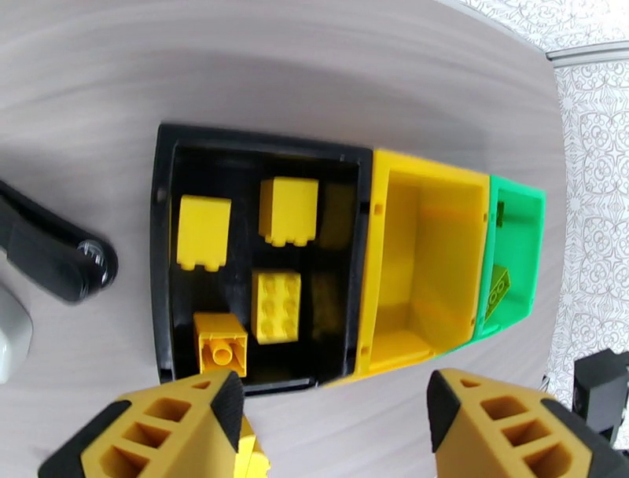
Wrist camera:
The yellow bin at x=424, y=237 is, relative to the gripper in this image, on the right.
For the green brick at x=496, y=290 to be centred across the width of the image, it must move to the left.
